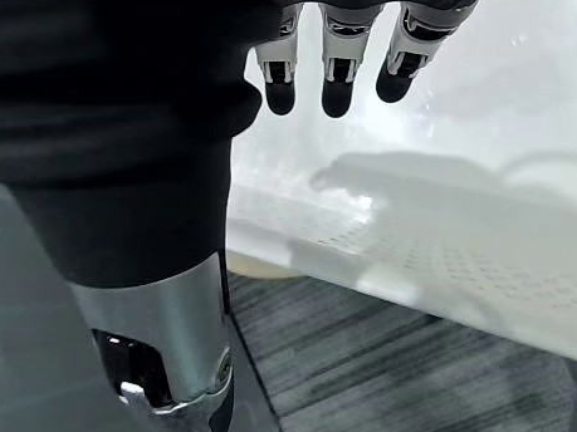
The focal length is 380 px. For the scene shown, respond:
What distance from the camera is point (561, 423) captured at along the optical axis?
527 millimetres

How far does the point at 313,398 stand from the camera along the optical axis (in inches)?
25.96

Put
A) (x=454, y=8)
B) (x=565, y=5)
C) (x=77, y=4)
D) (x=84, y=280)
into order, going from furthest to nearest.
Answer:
(x=565, y=5) → (x=454, y=8) → (x=84, y=280) → (x=77, y=4)

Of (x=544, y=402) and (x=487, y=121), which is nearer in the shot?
(x=487, y=121)

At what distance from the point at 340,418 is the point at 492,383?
24.2 cm

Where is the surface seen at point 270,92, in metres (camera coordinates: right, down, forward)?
(-0.007, -0.051, 0.154)

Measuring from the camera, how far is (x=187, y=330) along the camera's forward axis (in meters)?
0.072

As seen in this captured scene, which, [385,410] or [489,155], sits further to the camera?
[385,410]

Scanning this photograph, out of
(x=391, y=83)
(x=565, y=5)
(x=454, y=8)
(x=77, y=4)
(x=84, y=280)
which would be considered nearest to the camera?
(x=77, y=4)

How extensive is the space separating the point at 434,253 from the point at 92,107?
21.6 centimetres

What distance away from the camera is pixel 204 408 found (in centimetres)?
8.4

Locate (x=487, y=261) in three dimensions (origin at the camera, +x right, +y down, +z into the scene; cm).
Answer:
(11.4, 2.6, 22.0)

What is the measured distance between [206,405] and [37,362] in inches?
13.66

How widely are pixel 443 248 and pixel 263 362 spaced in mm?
548

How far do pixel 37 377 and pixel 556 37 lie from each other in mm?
468

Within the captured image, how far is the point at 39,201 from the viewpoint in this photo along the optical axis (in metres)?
0.052

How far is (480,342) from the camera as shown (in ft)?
1.889

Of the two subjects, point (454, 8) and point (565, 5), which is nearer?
point (454, 8)

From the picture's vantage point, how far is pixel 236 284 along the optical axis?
0.744m

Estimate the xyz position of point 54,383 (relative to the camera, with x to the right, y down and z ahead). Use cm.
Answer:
(-21.2, 15.2, 35.1)

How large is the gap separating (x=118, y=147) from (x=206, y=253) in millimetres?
25

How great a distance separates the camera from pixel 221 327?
0.257 feet

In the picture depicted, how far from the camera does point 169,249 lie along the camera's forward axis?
6.1 cm
